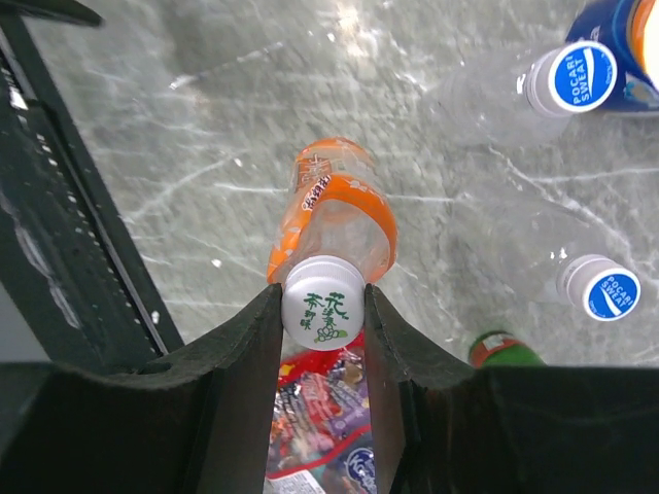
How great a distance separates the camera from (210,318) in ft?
1.434

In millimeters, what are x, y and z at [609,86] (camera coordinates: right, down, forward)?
(120, -70, 177)

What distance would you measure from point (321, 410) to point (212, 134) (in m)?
0.299

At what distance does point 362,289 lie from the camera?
5.63 inches

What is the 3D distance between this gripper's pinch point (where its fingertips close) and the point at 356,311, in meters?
0.017

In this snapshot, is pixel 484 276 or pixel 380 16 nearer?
pixel 380 16

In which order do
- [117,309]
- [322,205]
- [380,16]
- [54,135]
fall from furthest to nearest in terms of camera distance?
[117,309], [54,135], [380,16], [322,205]

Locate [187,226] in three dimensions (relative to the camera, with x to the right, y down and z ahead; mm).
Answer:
(-151, -18, 409)

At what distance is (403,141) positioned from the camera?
38.5 cm

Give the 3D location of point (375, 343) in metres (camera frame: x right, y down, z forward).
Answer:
(0.009, 0.024, 0.098)

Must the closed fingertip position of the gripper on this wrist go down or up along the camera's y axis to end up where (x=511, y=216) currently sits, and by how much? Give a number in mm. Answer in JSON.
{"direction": "up", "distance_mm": 37}

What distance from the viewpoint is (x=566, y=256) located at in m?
0.224

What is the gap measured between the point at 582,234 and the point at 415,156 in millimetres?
186

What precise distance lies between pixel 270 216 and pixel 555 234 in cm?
25.9

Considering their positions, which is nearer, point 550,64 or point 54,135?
point 550,64

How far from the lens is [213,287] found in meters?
0.427

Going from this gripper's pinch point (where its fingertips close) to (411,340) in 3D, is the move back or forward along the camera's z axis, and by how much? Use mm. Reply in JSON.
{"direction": "back", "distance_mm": 58}

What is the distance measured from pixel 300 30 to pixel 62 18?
0.195m

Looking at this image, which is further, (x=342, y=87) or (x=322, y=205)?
(x=342, y=87)

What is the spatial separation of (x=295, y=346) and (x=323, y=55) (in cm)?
29.5

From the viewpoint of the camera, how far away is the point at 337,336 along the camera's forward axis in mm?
141

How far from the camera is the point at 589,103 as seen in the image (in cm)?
17.8

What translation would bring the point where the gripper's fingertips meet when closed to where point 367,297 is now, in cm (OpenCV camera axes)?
(1.5, -0.1, -1.8)

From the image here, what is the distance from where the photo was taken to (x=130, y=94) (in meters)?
0.374

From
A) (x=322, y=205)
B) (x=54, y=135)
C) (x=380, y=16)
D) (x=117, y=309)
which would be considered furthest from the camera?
(x=117, y=309)

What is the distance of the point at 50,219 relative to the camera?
40.5cm

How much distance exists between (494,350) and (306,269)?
1.073ft
